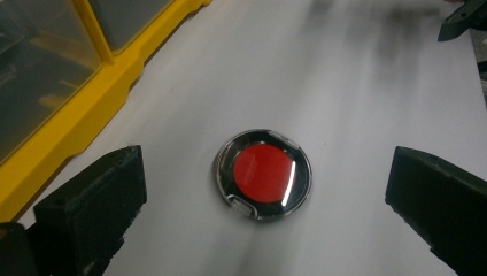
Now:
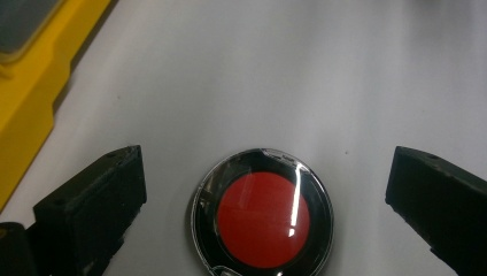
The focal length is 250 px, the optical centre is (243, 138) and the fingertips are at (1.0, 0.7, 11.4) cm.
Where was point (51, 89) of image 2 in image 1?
[132, 76]
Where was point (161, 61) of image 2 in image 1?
[203, 70]
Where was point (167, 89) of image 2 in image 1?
[204, 87]
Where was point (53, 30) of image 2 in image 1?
[141, 39]
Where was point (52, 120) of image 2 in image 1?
[126, 97]
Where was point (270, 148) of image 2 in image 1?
[273, 130]
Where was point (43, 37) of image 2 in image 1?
[134, 43]
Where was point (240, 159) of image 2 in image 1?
[252, 134]
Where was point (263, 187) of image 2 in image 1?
[266, 153]
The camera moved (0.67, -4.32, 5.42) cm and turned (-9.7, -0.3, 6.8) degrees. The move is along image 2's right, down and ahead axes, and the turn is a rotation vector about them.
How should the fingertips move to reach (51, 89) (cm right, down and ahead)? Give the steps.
In image 1: (132, 76)
Lens distortion: small
Corrected for the turn = (132, 76) rotated by (9.7, 0.3, -6.8) degrees = (118, 44)
Disparity in x = 118 - 51 = 67 px
Pixels from centre = 118 - 243 = -125 px
Depth = (focal length · move right - pixels from centre · move ahead) / disparity = (250 · 0.67 - (-125) · 5.42) / 67 = (167.5 - (-677.5)) / 67 = 845 / 67 = 12.6 cm
Right of the camera = (x - centre x) · depth / focal length = (51 - 243) · 12.6 / 250 = -9.7 cm
Down from the camera = (y - centre y) · depth / focal length = (89 - 138) · 12.6 / 250 = -2.5 cm
Offset = (right, down, depth) - fingertips = (-9.7, -2.5, 12.6) - (1.0, 0.7, 11.4) = (-10.7, -3.2, 1.2) cm
If I closed now, would that point be between the fingertips? no
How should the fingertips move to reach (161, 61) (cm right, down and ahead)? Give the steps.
In image 1: (203, 70)
Lens distortion: small
Corrected for the turn = (203, 70) rotated by (9.7, 0.3, -6.8) degrees = (191, 28)
Disparity in y = 28 - 61 = -33 px
Pixels from centre = 28 - 138 = -110 px
Depth = (focal length · move down - pixels from centre · move ahead) / disparity = (250 · (-4.32) - (-110) · 5.42) / (-33) = (-1080 - (-596.2)) / (-33) = -483.8 / (-33) = 14.7 cm
Right of the camera = (x - centre x) · depth / focal length = (161 - 243) · 14.7 / 250 = -4.8 cm
Down from the camera = (y - centre y) · depth / focal length = (61 - 138) · 14.7 / 250 = -4.5 cm
Offset = (right, down, depth) - fingertips = (-4.8, -4.5, 14.7) - (1.0, 0.7, 11.4) = (-5.8, -5.2, 3.3) cm
If I closed now, would that point be between the fingertips? no
